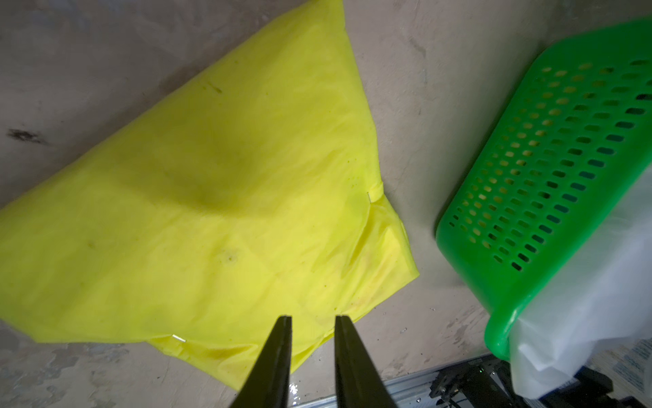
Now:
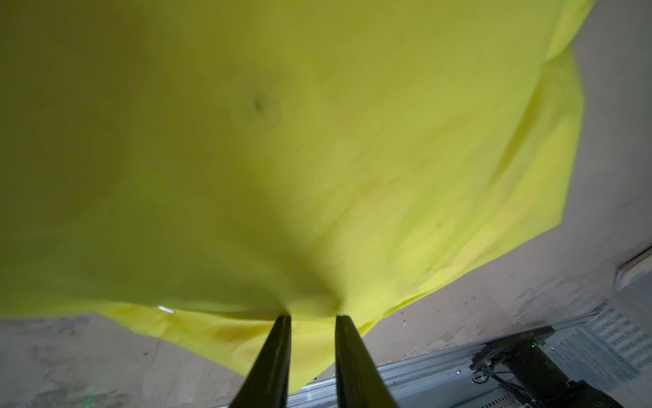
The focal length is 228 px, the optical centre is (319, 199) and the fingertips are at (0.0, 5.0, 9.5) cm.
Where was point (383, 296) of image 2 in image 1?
[309, 326]
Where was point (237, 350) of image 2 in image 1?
[221, 364]
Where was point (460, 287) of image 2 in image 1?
[389, 319]
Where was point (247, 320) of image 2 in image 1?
[228, 345]
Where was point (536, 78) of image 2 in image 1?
[366, 212]
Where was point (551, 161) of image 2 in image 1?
[393, 244]
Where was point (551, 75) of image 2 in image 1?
[376, 209]
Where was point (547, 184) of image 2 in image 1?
[397, 255]
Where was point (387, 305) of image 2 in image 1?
[317, 332]
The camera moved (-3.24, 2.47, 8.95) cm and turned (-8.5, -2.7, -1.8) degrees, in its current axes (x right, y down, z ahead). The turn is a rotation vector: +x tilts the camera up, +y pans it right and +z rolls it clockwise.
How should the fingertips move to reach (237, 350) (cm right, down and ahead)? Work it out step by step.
In image 1: (221, 364)
Lens distortion: small, but non-square pixels can throw off triangulation
Depth ≈ 11.3 cm
Right of the camera ≈ -4.1 cm
Down from the camera ≈ 7.0 cm
Offset = (right, down, depth) - fingertips = (-4.1, 7.0, 11.3) - (0.0, 5.0, 9.5) = (-4.1, 2.0, 1.8) cm
Between the fingers? no
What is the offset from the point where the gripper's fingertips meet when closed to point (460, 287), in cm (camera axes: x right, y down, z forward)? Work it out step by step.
In image 1: (389, 319)
Lens distortion: small
Without the rotation = (389, 319) rotated by (8.5, 2.7, 1.8) degrees = (393, 282)
Shift in x = 393 - 460 = -67 px
Pixels from centre = 393 - 319 = 74 px
Depth = (focal length · move right - pixels from centre · move ahead) / shift = (228 · (-3.24) - 74 · 8.95) / (-67) = (-738.72 - 662.3) / (-67) = -1401.02 / (-67) = 20.9 cm
Right of the camera ≈ 13.0 cm
Down from the camera ≈ 7.6 cm
Offset = (right, down, depth) - fingertips = (13.0, 7.6, 20.9) - (0.0, 5.0, 9.5) = (13.0, 2.6, 11.4) cm
Between the fingers? no
